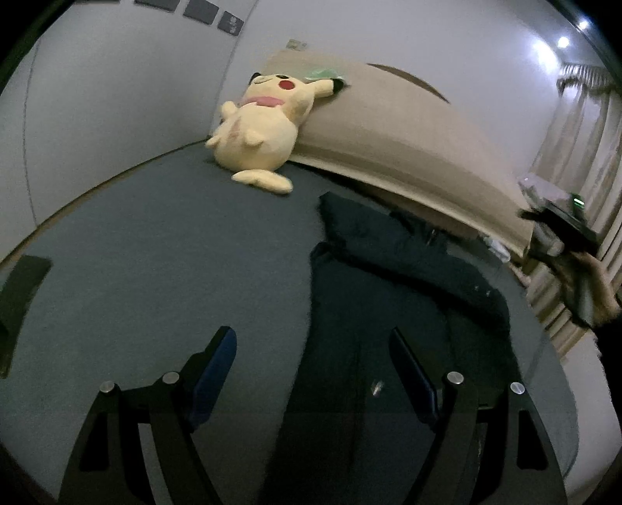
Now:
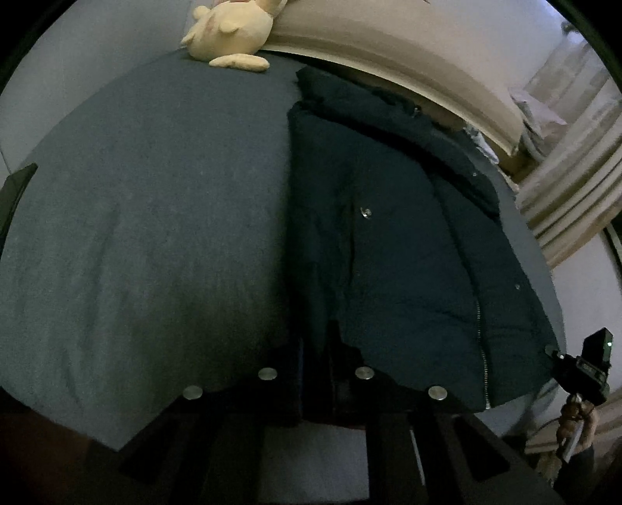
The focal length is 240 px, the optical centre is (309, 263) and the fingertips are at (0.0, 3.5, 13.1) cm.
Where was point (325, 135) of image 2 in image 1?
[345, 287]
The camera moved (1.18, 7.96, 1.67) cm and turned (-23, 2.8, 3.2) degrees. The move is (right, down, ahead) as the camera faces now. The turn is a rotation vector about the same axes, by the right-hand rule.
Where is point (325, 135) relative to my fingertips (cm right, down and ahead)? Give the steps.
In image 1: (345, 287)
Lens distortion: too large to triangulate
Depth ≈ 28.0 cm
Right of the camera ≈ 2.1 cm
Down from the camera ≈ -16.6 cm
Offset = (right, down, depth) − fingertips = (2.1, -16.6, 28.0) − (0.0, 3.5, 13.1) = (2.1, -20.1, 14.9) cm
Would closing now pinch that exact spot? no
